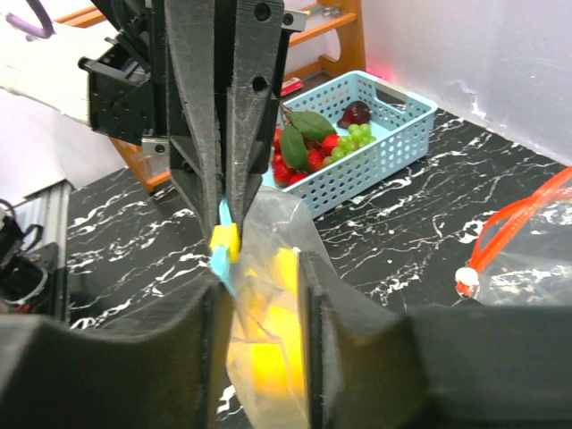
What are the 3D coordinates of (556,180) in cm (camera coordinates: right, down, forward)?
(23.0, -3.1, 29.6)

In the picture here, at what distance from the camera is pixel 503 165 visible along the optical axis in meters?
0.50

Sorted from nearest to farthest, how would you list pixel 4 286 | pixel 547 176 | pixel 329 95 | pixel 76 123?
1. pixel 547 176
2. pixel 4 286
3. pixel 329 95
4. pixel 76 123

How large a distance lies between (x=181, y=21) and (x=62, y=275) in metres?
0.55

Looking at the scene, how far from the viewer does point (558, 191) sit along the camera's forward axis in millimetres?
292

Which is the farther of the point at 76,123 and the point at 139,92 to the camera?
the point at 76,123

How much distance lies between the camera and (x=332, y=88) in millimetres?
633

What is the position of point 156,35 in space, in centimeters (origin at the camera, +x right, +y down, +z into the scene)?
(-6.4, -9.0, 17.1)

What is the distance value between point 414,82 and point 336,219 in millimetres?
382

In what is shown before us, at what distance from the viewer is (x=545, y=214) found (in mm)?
293

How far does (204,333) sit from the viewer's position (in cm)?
9.0

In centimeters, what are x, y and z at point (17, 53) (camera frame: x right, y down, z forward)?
(-19.8, -12.1, 25.6)

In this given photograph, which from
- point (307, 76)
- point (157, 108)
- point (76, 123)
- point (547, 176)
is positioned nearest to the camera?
point (157, 108)

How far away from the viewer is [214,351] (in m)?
0.10

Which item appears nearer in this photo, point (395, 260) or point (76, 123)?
point (395, 260)

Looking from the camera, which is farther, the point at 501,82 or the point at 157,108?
the point at 501,82

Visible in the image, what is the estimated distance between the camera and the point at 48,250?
1.999ft

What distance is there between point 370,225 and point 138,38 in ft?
1.16

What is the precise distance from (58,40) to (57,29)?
1.7 centimetres

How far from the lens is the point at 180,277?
50.2 cm

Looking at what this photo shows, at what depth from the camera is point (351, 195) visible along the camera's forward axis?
1.719 feet

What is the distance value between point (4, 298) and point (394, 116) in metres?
0.68

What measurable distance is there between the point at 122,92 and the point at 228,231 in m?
0.18
